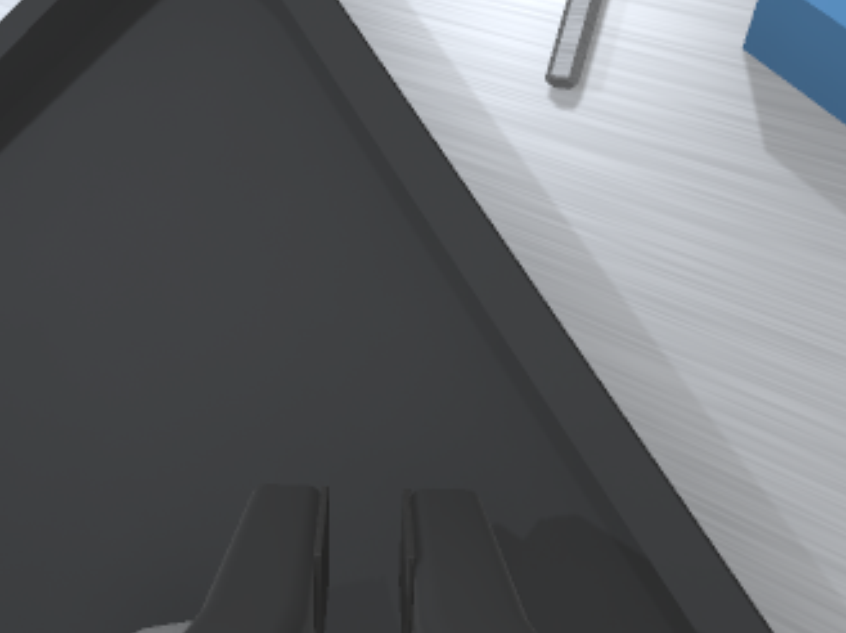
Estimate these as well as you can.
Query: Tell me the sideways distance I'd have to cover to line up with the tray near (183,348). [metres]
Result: 0.035 m left
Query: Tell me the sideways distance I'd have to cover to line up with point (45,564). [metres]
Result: 0.065 m left
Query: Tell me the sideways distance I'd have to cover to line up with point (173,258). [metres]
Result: 0.038 m left
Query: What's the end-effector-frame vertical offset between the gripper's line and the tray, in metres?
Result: 0.013 m up
